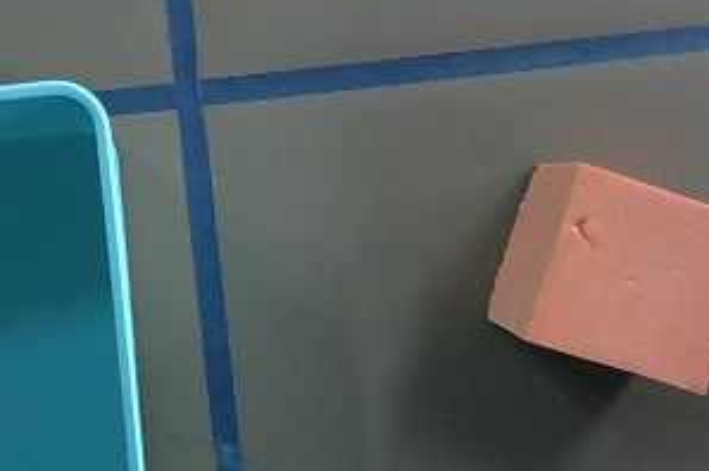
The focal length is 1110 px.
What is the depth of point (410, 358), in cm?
41.3
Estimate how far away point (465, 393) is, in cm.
41.4
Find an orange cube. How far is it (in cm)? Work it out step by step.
Pixel: (624, 272)
Edge pixels: (594, 359), (649, 187)
Apparent span = sqrt((649 - 594)**2 + (359 - 187)**2) = 181 px
Real span ~ 5.8 cm
Depth = focal length * real span / apparent span = 1110 * 5.8 / 181 = 35.6 cm
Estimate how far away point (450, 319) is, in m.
0.414
